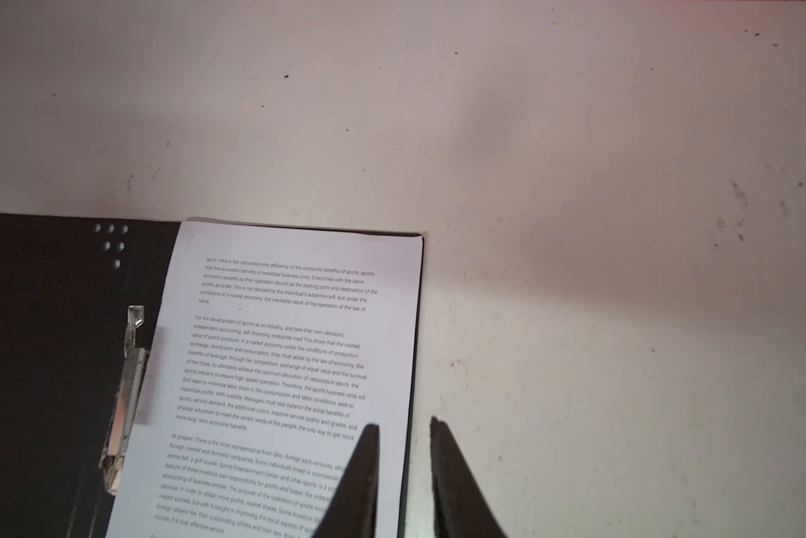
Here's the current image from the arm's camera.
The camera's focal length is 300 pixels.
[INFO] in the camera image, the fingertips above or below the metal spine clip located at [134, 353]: below
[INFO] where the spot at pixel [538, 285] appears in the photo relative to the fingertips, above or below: above
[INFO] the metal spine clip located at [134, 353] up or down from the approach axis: down
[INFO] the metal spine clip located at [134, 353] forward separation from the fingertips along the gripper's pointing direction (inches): 4.8
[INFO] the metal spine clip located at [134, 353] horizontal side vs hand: left
